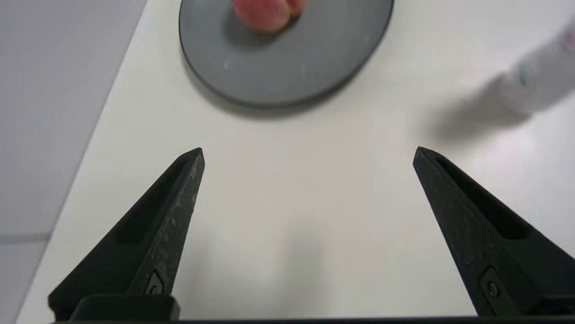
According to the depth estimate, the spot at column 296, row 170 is 29.0 centimeters from the camera.
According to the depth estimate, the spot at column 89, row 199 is 34.0 centimeters from the camera.
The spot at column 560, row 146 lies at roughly 24.0 centimeters from the camera.
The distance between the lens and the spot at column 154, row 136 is 33.6 centimeters.
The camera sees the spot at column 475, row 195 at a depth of 9.1 centimeters.
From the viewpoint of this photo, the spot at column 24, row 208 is 30.5 centimeters away.
